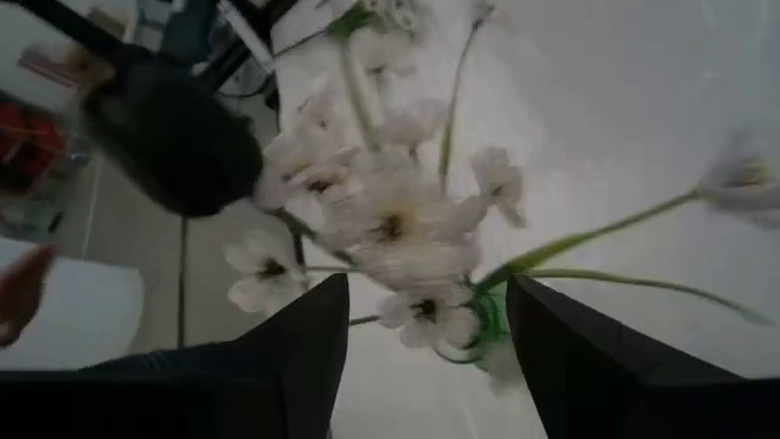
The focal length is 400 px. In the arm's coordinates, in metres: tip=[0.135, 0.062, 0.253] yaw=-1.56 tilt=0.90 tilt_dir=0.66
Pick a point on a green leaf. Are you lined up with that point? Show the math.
Green leaf: at (556, 273)
Going straight down, the gripper lands at: (612, 330)
Offset right in the image ≈ -0.037 m
Offset up in the image ≈ 0.049 m
Image right, in the arm's axes = (cos(yaw), sin(yaw)) = (cos(-1.56), sin(-1.56)) = (0.011, -1.000)
Image up, in the arm's axes = (-sin(yaw), cos(yaw)) = (1.000, 0.011)
Move = offset right × image right + offset up × image up = -0.037 × (0.011, -1.000) + 0.049 × (1.000, 0.011) = (0.049, 0.038) m
Goal = tip + move = (0.135, 0.062) + (0.049, 0.038) = (0.184, 0.100) m
Distance to move = √(0.049² + 0.038²) = 0.062 m
Lined up (within 0.02 m)? 0.062 ≥ 0.02, so no
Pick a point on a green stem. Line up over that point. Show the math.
Green stem: at (538, 256)
Going straight down, the gripper lands at: (612, 330)
Offset right in the image ≈ -0.051 m
Offset up in the image ≈ 0.067 m
Image right, in the arm's axes = (cos(yaw), sin(yaw)) = (cos(-1.56), sin(-1.56)) = (0.011, -1.000)
Image up, in the arm's axes = (-sin(yaw), cos(yaw)) = (1.000, 0.011)
Move = offset right × image right + offset up × image up = -0.051 × (0.011, -1.000) + 0.067 × (1.000, 0.011) = (0.066, 0.052) m
Goal = tip + move = (0.135, 0.062) + (0.066, 0.052) = (0.201, 0.114) m
Distance to move = √(0.066² + 0.052²) = 0.084 m
Lined up before moving (within 0.02 m)? 0.084 ≥ 0.02, so no
